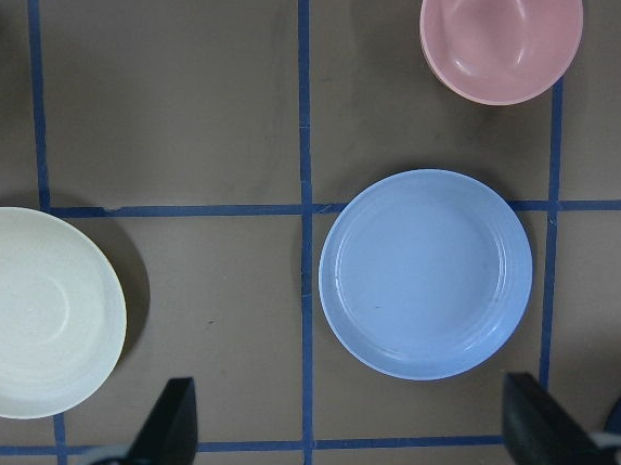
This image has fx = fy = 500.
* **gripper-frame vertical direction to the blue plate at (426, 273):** down
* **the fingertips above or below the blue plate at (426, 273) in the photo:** below
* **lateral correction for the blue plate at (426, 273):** right 10.2 centimeters
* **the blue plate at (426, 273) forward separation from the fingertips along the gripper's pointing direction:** 33.1 centimeters
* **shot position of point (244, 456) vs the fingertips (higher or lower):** lower
